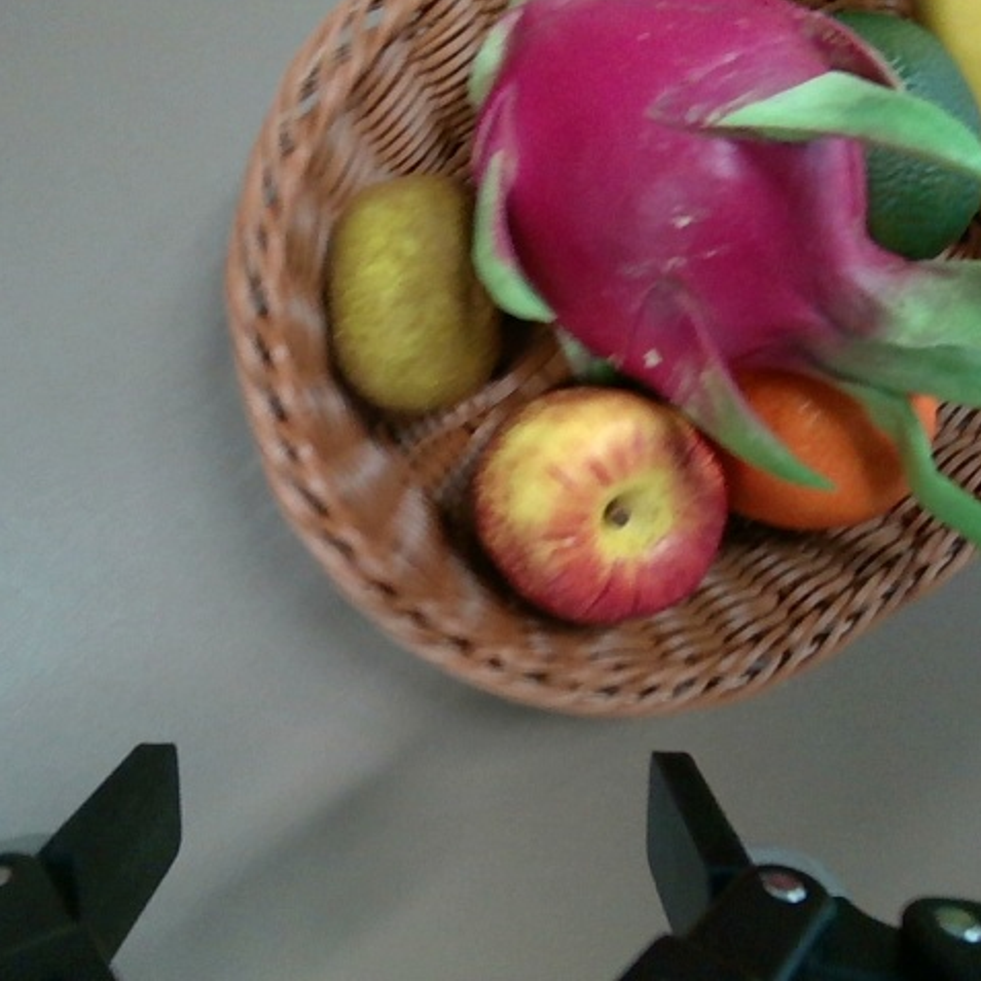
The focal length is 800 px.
Trimming a strip off just one side edge, which side, right or left, would you crop to cut out the kiwi but keep the apple?
left
If I put my fingers on the right side of the apple, from the camera's view, are they between the apple and the kiwi?
no
Does hugging the right side of the frame give more or less clearance from the basket @ (342,511) than hugging the left side?
more
